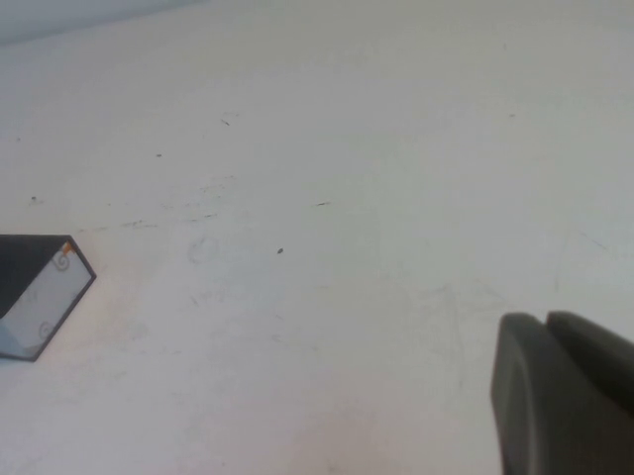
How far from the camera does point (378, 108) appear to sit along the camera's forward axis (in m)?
0.466

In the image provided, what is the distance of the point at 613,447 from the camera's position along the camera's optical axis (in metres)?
0.077

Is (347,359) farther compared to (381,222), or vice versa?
(381,222)

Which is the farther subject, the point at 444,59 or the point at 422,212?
the point at 444,59

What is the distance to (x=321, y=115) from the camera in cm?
47.7

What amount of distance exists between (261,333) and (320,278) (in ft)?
0.157

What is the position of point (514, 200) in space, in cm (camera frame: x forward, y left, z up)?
(35.6, -11.8, 2.9)

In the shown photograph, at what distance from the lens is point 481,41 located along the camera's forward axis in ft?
1.672

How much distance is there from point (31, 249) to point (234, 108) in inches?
8.75

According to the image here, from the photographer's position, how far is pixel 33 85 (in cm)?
65.3

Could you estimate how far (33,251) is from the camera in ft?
1.175

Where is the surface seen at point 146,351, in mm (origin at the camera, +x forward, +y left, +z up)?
(329, 92, -55)

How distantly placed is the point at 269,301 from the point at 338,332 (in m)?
0.048

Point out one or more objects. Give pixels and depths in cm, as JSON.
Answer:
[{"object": "case", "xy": [40, 298], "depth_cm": 34.4}]

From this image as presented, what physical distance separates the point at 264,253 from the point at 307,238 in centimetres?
2.8

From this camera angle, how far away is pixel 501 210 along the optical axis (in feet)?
1.153

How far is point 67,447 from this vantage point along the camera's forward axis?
0.294 metres

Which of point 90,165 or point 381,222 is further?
point 90,165
